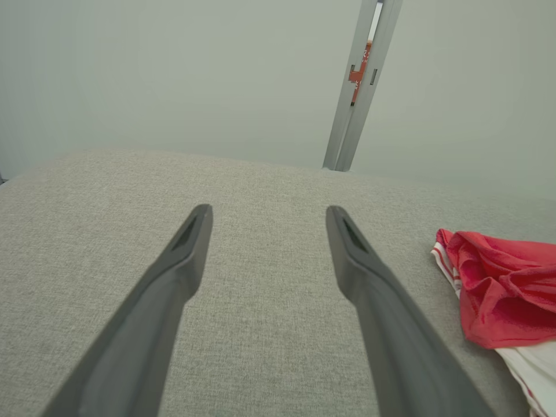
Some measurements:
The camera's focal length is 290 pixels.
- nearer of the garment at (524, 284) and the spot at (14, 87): The garment at (524, 284)
